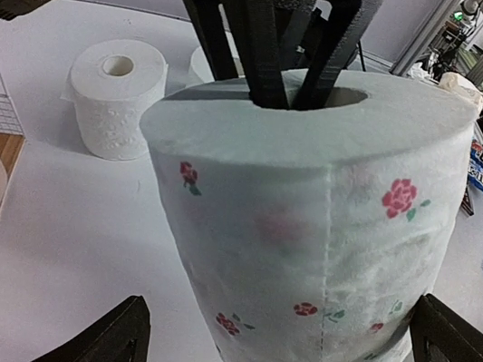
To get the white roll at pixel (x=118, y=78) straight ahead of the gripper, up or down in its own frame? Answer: up
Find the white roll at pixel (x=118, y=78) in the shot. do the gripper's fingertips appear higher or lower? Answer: lower
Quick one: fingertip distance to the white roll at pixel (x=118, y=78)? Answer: 28.9 cm
